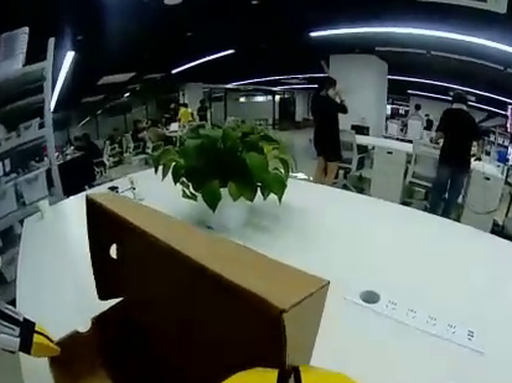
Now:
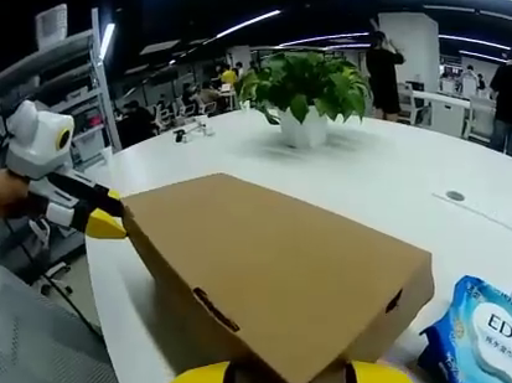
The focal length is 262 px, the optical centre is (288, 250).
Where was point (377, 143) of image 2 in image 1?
[303, 218]
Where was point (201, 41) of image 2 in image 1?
[156, 76]
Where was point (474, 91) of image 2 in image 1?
[419, 132]
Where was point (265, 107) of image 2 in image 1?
[184, 183]
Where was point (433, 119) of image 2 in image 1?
[374, 164]
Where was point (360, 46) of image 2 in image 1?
[310, 87]
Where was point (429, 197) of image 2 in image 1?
[340, 302]
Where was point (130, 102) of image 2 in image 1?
[82, 134]
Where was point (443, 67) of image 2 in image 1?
[390, 108]
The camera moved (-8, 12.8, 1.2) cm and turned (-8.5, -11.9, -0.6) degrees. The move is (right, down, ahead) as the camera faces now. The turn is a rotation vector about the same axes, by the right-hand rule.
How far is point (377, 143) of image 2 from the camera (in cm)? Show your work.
In image 1: (303, 218)
Lens distortion: too large to triangulate
Depth ≈ 72.1 cm
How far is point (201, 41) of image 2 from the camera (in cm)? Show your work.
In image 1: (156, 76)
Lens distortion: too large to triangulate
Depth ≈ 457.5 cm
